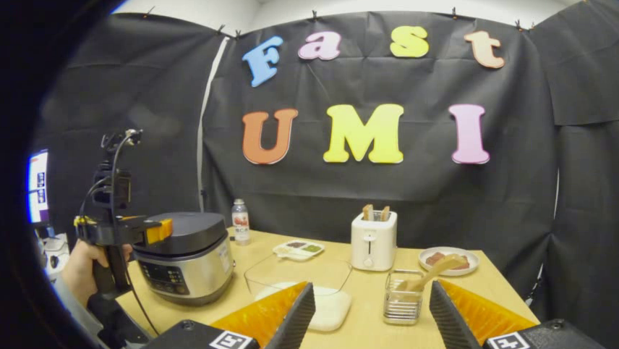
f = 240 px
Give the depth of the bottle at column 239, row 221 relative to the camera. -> 32.8 inches.
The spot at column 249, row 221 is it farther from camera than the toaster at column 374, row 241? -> Yes.
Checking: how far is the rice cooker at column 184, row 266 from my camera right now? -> 15.1 inches.
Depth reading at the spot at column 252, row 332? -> 3.0 inches.
